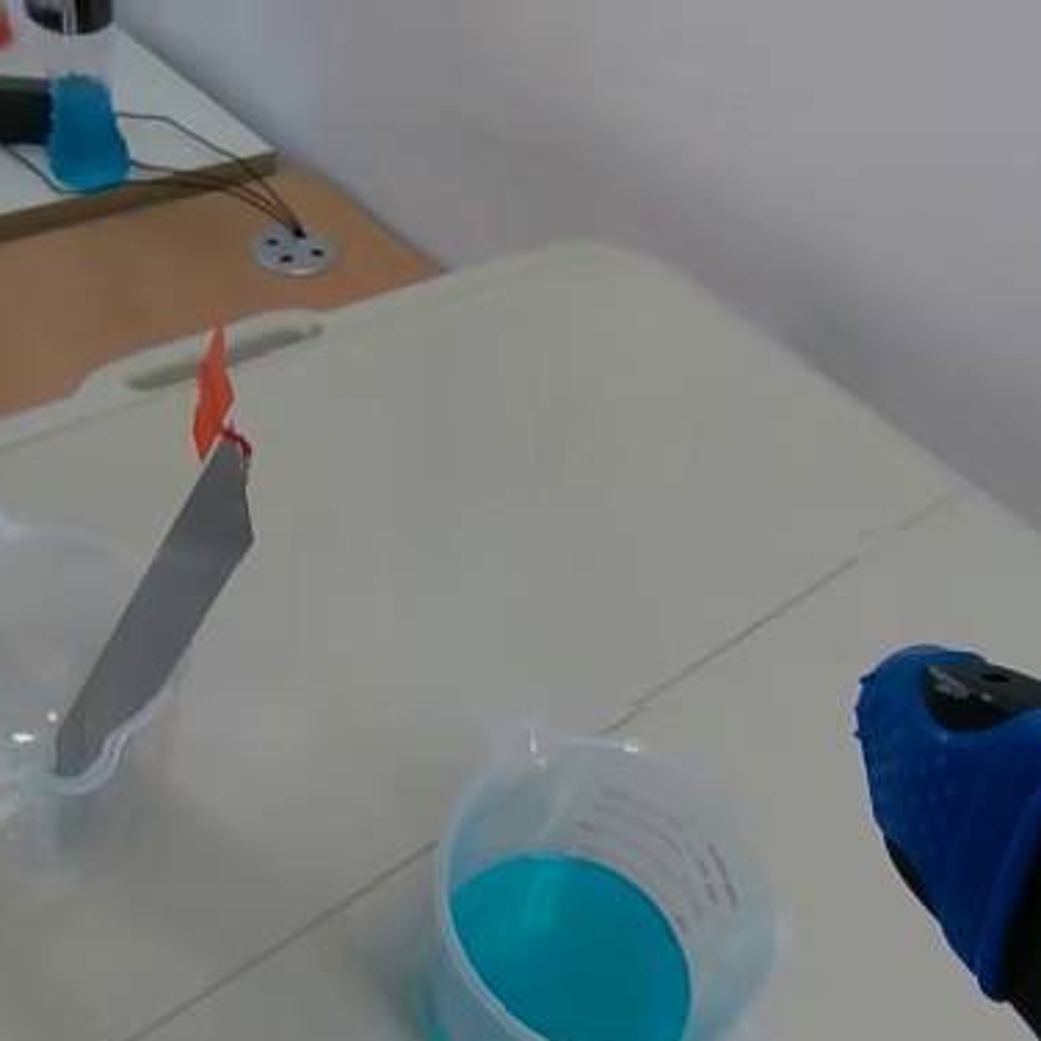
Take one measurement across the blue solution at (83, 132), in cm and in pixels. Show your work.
Physical span ≈ 5.7 cm
Edges: (51, 132), (120, 132)
Apparent span = 120 - 51 = 69 px
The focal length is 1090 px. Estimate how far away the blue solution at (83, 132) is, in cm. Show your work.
Distance = focal length * physical span / apparent span = 1090 * 5.7 / 69 = 90.0 cm
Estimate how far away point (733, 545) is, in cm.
49.3
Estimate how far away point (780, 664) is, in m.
0.453
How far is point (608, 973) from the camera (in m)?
0.336
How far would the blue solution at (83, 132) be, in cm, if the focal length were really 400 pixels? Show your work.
Distance = focal length * physical span / apparent span = 400 * 5.7 / 69 = 33.0 cm
